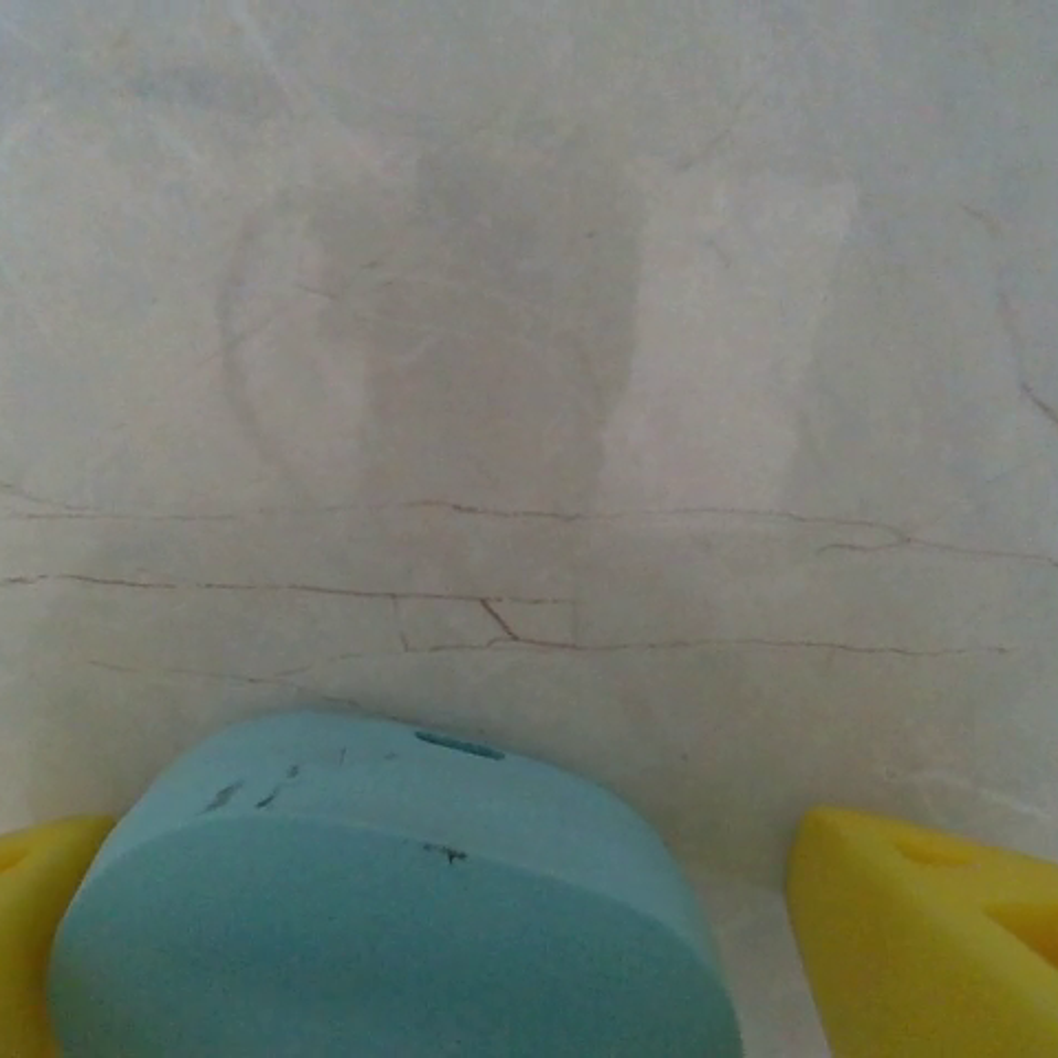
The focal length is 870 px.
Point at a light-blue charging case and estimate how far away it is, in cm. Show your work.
Location: (342, 887)
Opposite edges: (82, 884), (684, 884)
Apparent size = 684 - 82 = 602 px
Physical size ≈ 4.9 cm
Depth = focal length * physical size / apparent size = 870 * 4.9 / 602 = 7.1 cm
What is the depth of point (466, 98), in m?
0.074
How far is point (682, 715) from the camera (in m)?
0.089
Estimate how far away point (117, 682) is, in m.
0.089
